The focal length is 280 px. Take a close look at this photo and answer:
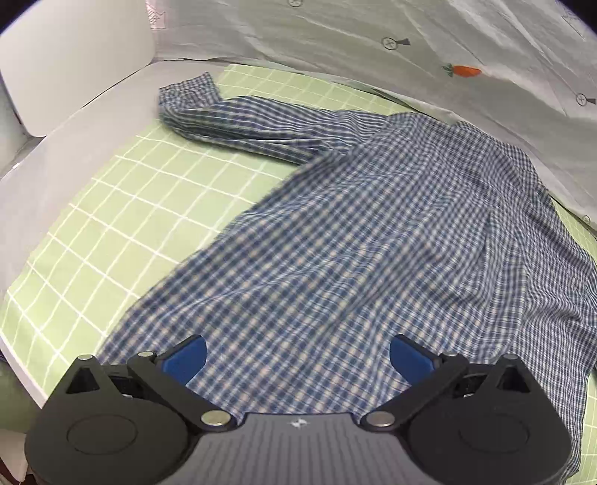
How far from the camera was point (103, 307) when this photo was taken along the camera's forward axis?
0.711ft

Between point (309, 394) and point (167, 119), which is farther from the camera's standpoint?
point (167, 119)

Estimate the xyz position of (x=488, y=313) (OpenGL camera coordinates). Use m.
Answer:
(0.201, -0.045, -0.244)

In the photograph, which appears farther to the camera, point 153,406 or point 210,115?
point 210,115

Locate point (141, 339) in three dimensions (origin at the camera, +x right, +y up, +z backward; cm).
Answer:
(-13.0, -5.7, -20.2)

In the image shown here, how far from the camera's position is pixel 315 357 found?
211 mm

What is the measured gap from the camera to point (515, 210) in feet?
1.07

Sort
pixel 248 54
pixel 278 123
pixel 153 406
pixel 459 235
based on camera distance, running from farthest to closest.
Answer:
pixel 248 54 > pixel 278 123 > pixel 459 235 > pixel 153 406

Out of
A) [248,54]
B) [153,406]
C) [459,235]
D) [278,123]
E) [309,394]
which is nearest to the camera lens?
[153,406]

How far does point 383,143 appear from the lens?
0.33 metres

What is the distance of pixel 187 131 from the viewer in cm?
31.9

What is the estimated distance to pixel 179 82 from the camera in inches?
16.45

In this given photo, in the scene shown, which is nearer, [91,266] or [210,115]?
[91,266]

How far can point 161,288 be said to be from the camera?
0.726ft

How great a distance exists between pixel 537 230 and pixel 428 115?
0.29 metres

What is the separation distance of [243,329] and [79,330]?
0.548 ft

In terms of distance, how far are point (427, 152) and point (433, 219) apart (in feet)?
0.44

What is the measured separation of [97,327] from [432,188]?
1.305 feet

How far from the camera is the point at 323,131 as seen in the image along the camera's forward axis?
320 millimetres

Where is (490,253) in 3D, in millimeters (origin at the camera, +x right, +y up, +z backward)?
(227, 21, -273)

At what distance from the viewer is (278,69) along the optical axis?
42.9 cm

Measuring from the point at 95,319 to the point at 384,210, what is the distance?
0.31 metres

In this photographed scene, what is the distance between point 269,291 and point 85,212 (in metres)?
0.25
